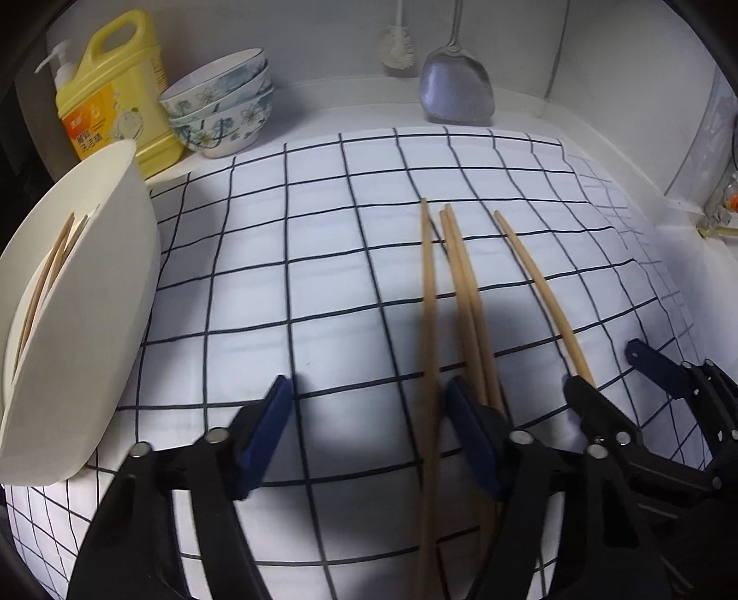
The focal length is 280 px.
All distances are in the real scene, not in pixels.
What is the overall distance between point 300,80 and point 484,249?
307mm

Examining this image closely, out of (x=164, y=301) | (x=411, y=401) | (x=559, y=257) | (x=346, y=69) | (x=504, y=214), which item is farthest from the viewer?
(x=346, y=69)

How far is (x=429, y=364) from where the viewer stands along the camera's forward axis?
0.419 ft

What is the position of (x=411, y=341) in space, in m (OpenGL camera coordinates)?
(0.020, -0.015, -0.134)

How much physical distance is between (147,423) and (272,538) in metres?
0.086

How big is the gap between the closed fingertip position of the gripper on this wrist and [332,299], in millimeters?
47

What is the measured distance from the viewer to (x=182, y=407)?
113mm

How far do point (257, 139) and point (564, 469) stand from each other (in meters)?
0.352

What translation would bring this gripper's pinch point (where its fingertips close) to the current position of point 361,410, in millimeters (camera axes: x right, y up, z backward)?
(-3, -9, 13)

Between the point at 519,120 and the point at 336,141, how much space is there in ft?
1.006

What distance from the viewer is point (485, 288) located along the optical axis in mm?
151

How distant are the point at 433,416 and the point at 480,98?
32.3cm

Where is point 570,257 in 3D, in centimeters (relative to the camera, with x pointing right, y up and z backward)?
(14.6, 3.7, -16.4)

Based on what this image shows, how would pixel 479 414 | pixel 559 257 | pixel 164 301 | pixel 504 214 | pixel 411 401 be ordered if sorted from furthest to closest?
pixel 504 214
pixel 559 257
pixel 164 301
pixel 411 401
pixel 479 414

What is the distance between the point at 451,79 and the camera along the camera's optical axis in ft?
0.706

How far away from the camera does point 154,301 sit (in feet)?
0.469

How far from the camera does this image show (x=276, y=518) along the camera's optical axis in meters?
0.091

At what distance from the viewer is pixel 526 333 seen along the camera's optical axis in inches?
5.36

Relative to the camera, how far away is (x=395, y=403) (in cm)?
11.9

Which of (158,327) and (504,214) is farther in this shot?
(504,214)

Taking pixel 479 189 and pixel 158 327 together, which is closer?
pixel 158 327

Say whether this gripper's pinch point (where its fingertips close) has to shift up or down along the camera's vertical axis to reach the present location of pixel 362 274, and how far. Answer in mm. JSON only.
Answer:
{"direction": "up", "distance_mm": 54}

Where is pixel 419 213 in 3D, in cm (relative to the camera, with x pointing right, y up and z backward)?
(3.3, 6.3, -18.0)

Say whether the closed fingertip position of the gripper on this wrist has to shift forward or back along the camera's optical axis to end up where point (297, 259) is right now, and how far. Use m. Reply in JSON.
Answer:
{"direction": "forward", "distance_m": 0.029}

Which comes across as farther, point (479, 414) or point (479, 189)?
point (479, 189)

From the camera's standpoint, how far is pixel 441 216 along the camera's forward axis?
0.177 m

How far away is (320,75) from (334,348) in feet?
1.108
